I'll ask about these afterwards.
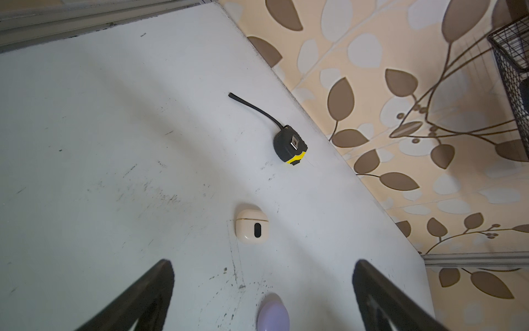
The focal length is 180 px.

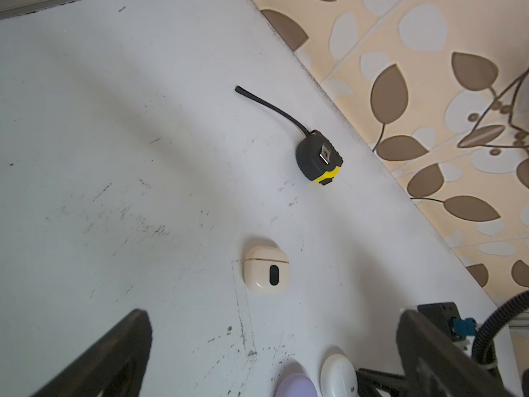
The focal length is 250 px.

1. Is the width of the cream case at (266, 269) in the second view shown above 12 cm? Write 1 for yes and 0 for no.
0
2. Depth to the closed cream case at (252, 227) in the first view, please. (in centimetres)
roughly 27 cm
